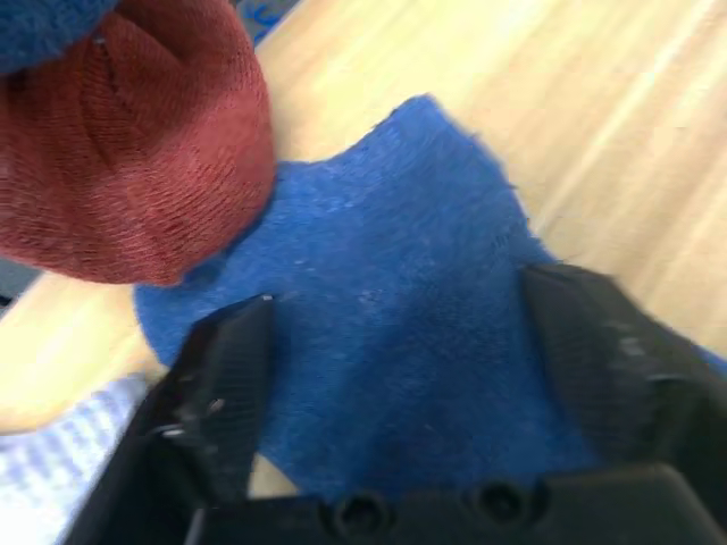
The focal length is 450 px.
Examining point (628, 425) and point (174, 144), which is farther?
point (174, 144)

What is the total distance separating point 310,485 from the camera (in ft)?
0.320

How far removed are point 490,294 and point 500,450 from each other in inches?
1.35

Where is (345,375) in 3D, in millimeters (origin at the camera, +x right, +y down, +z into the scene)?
(-5, 24, 101)

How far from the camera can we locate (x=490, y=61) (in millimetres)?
132

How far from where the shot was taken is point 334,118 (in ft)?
0.436

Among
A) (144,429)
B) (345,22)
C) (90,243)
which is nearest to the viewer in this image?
(144,429)

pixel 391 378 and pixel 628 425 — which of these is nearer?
pixel 628 425

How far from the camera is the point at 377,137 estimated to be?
0.397ft

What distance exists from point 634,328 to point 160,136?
10.5cm

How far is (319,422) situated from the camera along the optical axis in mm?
100

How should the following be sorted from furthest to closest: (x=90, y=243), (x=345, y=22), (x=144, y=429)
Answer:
(x=345, y=22) → (x=90, y=243) → (x=144, y=429)

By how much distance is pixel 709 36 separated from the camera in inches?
5.12

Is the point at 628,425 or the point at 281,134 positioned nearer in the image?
the point at 628,425

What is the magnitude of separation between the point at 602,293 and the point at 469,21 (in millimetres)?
100

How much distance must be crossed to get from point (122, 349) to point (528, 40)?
5.80 inches

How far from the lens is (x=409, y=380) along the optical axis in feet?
0.327

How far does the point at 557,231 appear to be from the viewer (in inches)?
4.53

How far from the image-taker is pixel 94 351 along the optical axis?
0.399 ft

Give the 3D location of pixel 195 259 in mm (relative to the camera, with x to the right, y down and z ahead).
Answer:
(-42, -3, 110)

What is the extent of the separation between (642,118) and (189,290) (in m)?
0.133

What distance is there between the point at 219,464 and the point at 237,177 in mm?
66

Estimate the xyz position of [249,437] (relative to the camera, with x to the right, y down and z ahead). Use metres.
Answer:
(-0.021, 0.030, 0.081)
